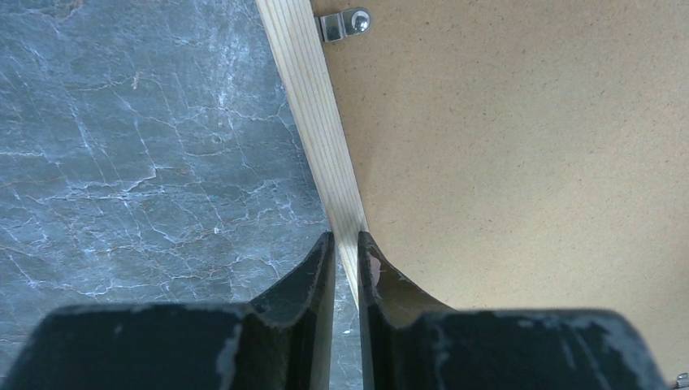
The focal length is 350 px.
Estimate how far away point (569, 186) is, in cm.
16.5
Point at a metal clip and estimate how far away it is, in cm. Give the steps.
Pixel: (348, 23)
Endpoints: (318, 30), (370, 17)
Apparent span = √((370 − 318)² + (30 − 17)²) = 54 px
True span ≈ 1.8 cm
Depth = focal length × true span ÷ apparent span = 350 × 1.8 ÷ 54 = 11.7 cm
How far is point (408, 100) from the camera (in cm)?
13.5
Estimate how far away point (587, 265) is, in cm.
19.9
